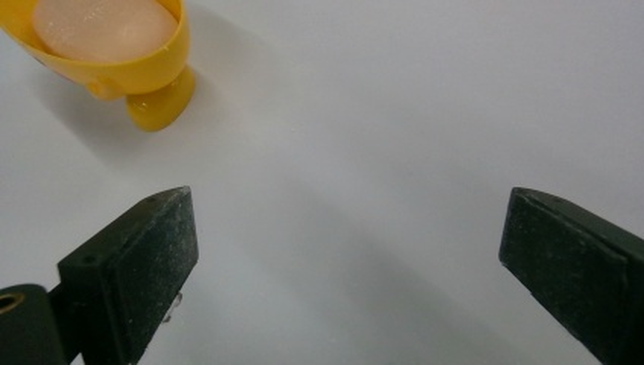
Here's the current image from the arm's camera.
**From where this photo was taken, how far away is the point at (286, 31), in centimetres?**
22.5

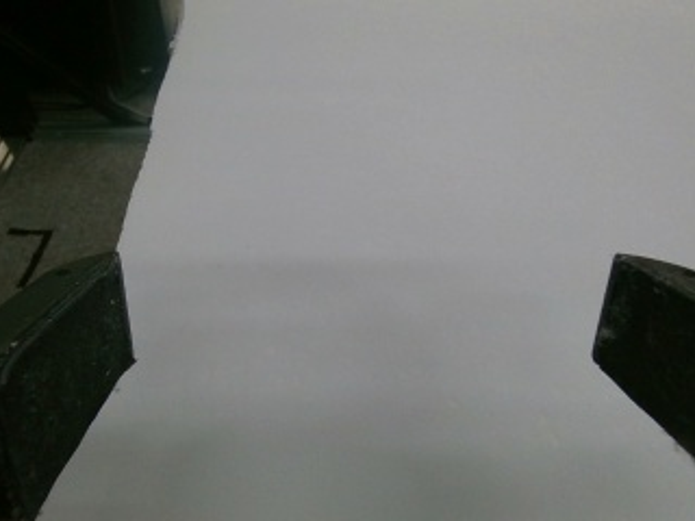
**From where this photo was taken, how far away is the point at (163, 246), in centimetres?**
21.3

